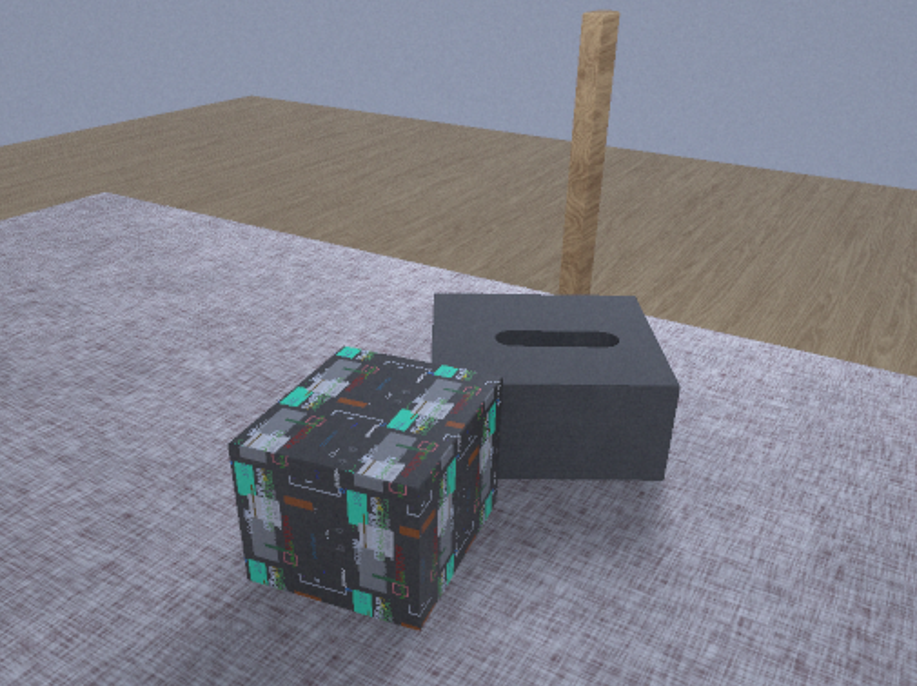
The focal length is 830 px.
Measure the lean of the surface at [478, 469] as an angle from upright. 0 deg.
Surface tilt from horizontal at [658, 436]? 90 deg.
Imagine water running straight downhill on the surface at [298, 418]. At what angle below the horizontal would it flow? 0 deg.
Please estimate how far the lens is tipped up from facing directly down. 65 deg.
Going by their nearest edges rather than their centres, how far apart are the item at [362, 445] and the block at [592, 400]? 9 mm.
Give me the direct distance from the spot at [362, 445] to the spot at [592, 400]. 175 mm.
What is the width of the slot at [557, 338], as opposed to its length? 26 mm.
